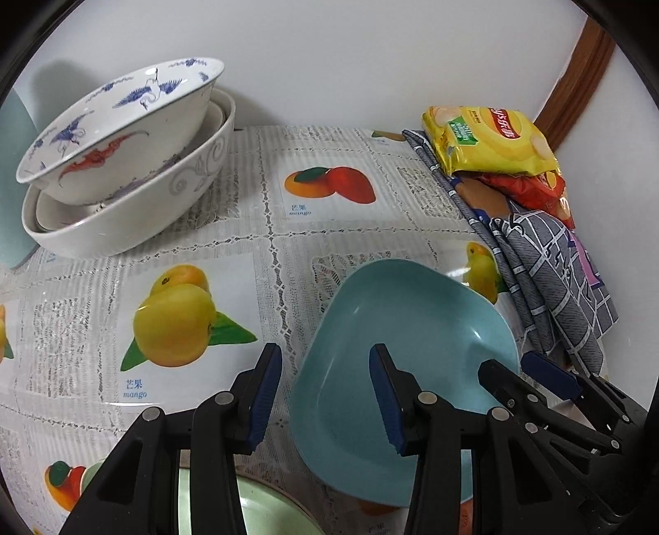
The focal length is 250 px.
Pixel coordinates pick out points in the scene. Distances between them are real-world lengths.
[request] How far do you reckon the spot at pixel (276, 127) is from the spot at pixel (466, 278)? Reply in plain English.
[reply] 26.4 cm
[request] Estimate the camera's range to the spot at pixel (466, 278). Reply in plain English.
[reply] Maybe 19.6 cm.
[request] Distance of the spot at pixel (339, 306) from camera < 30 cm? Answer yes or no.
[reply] yes
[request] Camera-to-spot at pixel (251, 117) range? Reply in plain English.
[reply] 24.8 cm.
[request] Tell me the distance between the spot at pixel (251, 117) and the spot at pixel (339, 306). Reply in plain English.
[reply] I'd say 26.0 cm.
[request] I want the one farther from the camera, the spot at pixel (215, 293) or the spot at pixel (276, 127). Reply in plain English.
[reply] The spot at pixel (276, 127) is the farther one.
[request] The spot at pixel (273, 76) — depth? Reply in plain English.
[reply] It's 20.7 cm away.
